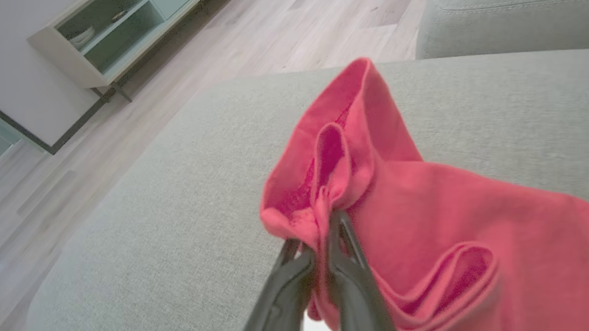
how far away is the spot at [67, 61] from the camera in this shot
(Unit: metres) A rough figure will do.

It's roughly 1.77 metres from the lens.

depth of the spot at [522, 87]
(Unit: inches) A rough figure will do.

I'd say 9 inches.

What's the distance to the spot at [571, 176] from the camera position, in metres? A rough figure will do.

About 0.17 metres from the camera.

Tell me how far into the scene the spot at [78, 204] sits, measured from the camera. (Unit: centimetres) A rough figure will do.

That's 137 centimetres.

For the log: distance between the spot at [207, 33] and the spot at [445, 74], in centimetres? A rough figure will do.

roughly 222 centimetres

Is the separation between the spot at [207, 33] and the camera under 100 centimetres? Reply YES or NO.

NO

